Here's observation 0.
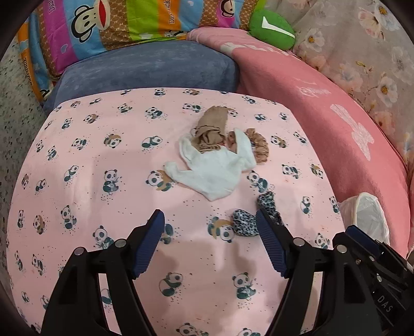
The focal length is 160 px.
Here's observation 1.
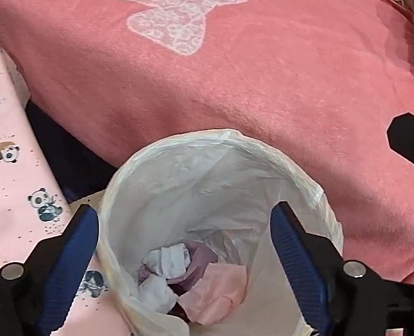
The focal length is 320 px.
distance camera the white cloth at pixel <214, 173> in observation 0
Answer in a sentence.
The estimated depth of the white cloth at pixel <214, 173> in observation 0 from the camera is 8.1 inches.
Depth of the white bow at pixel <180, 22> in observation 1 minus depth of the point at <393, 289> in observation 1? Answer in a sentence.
Measured from the camera, the white bow at pixel <180, 22> in observation 1 sits behind the point at <393, 289> in observation 1 by 12.9 inches.
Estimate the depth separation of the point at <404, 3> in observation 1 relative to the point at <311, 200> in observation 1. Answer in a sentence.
Along the optical axis, the point at <404, 3> in observation 1 is offset behind the point at <311, 200> in observation 1 by 13.7 inches.
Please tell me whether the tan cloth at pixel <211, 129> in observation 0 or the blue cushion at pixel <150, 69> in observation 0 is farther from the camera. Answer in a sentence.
From the camera's viewpoint, the farther of the tan cloth at pixel <211, 129> in observation 0 and the blue cushion at pixel <150, 69> in observation 0 is the blue cushion.
